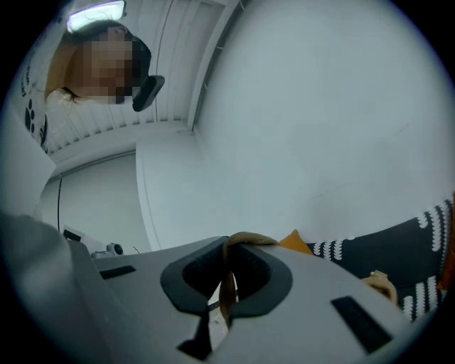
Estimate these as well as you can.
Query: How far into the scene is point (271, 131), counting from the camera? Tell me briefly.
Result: From where the picture was taken, point (271, 131) is about 72.3 centimetres away.
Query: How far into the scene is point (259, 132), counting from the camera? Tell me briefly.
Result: From where the picture was taken, point (259, 132) is about 80.7 centimetres away.
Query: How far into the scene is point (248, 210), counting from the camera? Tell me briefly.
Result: From where the picture was taken, point (248, 210) is about 109.7 centimetres away.
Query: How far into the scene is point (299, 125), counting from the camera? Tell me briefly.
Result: From where the picture was taken, point (299, 125) is about 55.0 centimetres away.
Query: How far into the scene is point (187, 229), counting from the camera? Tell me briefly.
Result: From where the picture was taken, point (187, 229) is about 124.7 centimetres away.
